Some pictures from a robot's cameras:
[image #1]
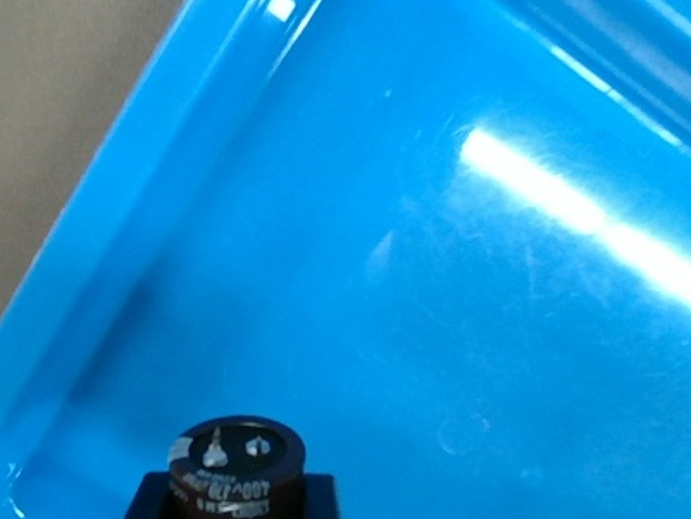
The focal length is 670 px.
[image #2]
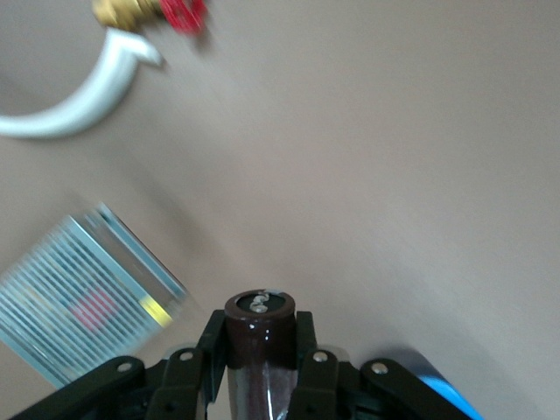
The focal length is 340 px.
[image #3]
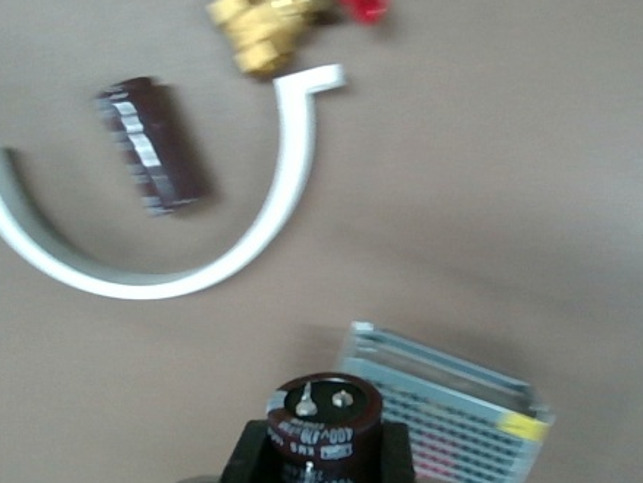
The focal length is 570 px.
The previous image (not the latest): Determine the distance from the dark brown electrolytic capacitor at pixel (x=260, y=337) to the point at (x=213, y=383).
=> 25 mm
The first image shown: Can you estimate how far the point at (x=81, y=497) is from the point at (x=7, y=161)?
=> 110 mm
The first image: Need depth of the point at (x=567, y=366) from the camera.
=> 212 mm
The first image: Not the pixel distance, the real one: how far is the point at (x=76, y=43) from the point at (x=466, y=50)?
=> 107 mm
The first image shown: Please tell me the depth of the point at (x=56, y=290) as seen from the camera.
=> 163 mm
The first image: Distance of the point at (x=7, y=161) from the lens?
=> 185 mm
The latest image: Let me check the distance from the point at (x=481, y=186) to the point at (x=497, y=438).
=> 125 mm
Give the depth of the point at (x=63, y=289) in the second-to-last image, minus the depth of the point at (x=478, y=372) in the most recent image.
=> -43 mm
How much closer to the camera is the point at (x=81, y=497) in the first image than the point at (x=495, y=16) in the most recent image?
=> 61 mm
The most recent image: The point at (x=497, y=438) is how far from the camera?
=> 265 mm
